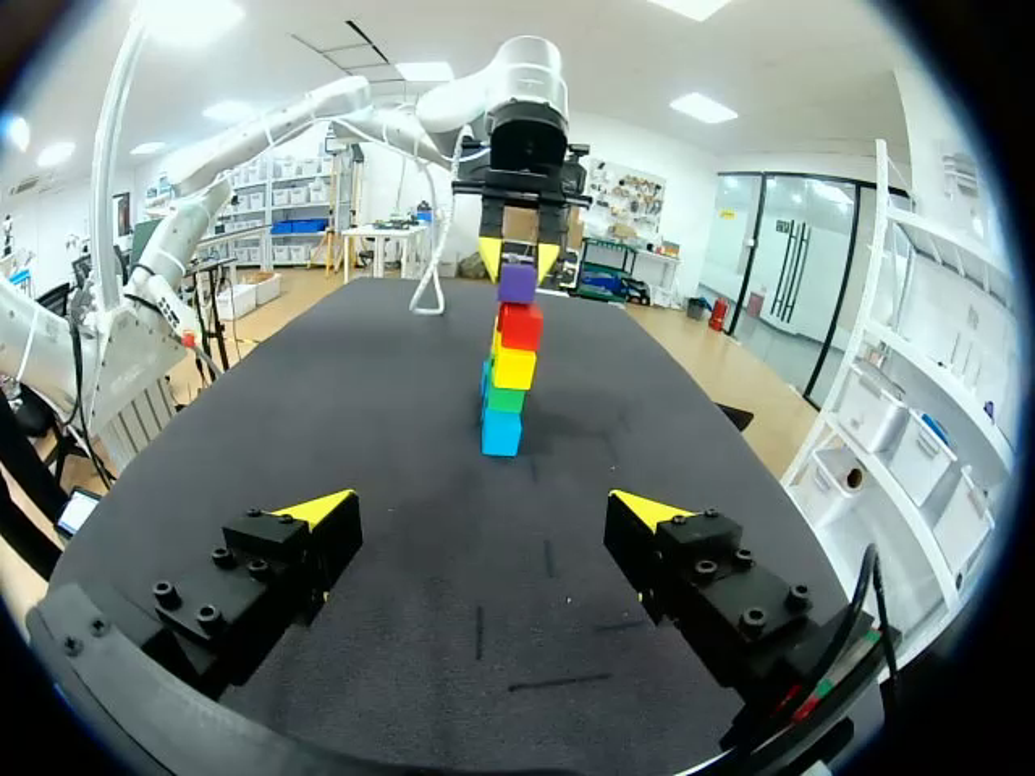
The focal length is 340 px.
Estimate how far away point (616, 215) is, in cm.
414.0
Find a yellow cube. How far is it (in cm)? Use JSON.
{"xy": [515, 364], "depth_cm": 27.7}
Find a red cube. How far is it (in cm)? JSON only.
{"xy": [519, 319], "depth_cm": 26.8}
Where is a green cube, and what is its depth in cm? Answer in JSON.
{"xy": [502, 400], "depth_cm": 28.8}
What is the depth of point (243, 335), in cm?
210.9
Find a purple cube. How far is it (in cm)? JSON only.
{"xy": [519, 278], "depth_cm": 27.2}
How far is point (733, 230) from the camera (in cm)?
367.6
